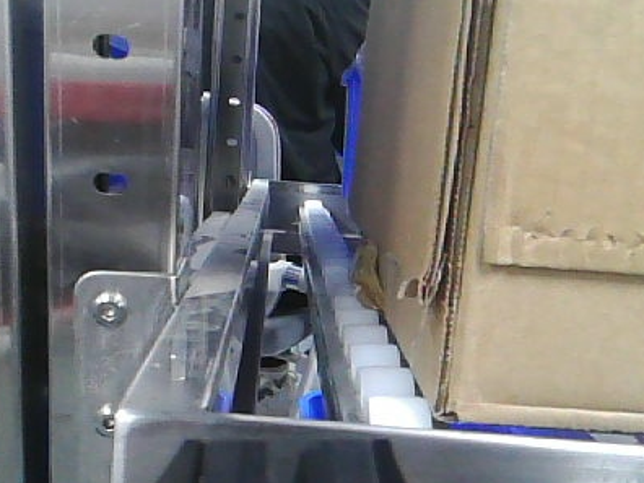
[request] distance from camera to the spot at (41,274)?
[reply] ~29.6 cm
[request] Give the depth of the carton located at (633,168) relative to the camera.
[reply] ~22.5 cm
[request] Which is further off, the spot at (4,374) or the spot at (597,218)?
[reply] the spot at (4,374)
